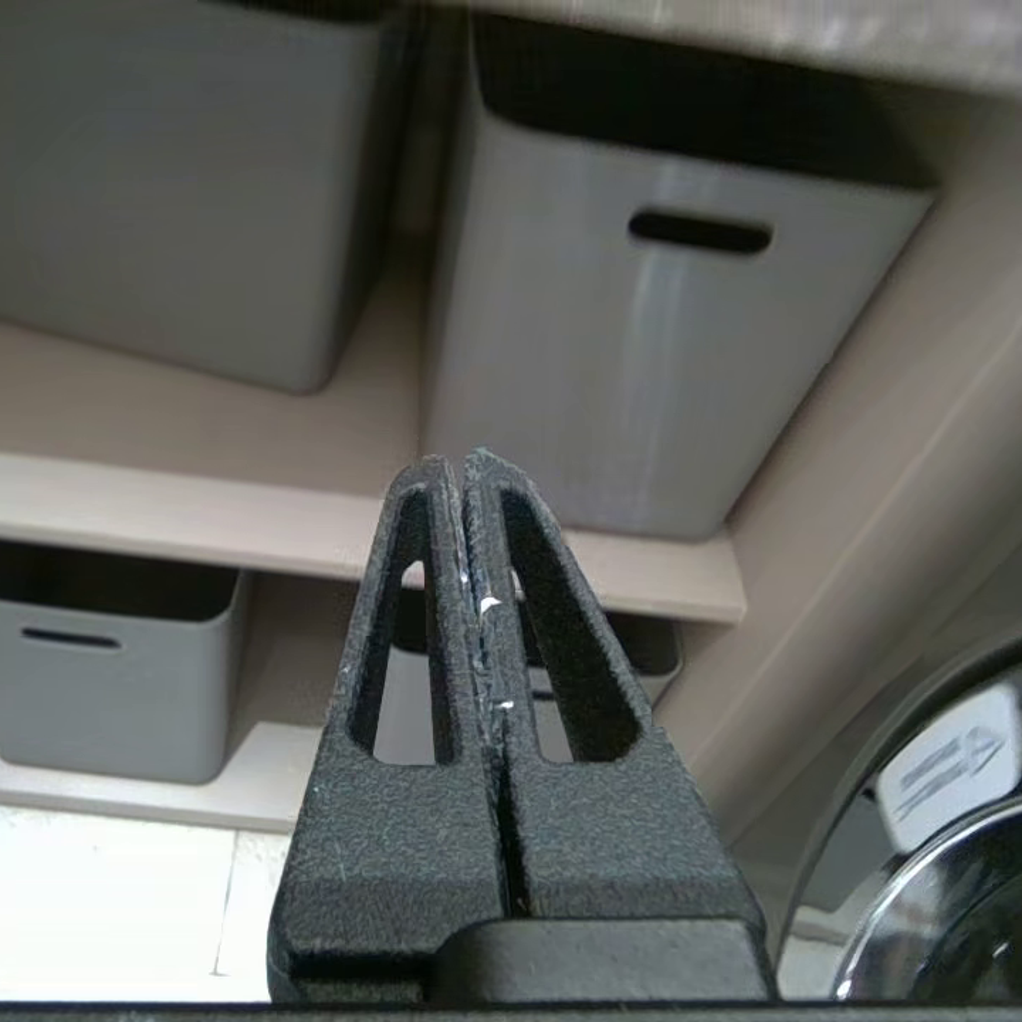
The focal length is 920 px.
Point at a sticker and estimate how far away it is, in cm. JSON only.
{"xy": [955, 768], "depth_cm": 42.2}
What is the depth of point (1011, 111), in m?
0.42
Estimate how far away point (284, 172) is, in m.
0.59
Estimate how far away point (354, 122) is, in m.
0.57
